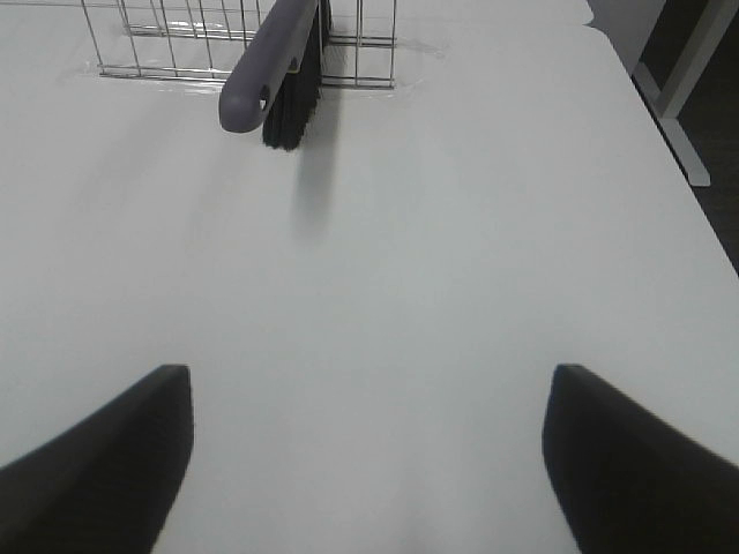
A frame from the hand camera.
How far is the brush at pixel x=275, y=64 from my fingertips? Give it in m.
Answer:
0.317 metres from the fingertips.
